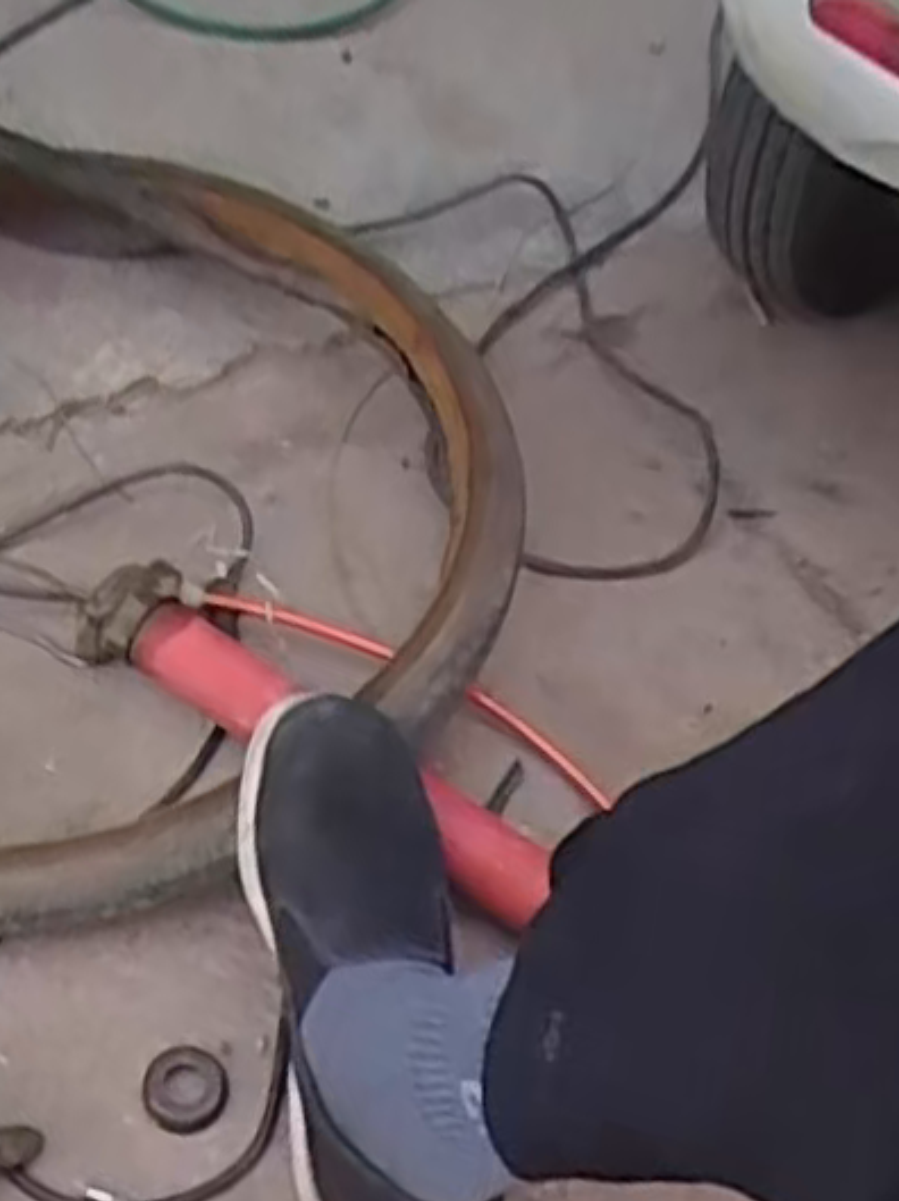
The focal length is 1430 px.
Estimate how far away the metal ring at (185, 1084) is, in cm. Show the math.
Edges: (185, 1044), (185, 1135)
Real size ≈ 4.4 cm
Size in the image = 1135 − 1044 = 91 px
Depth = focal length × real size / size in the image = 1430 × 4.4 / 91 = 69.1 cm
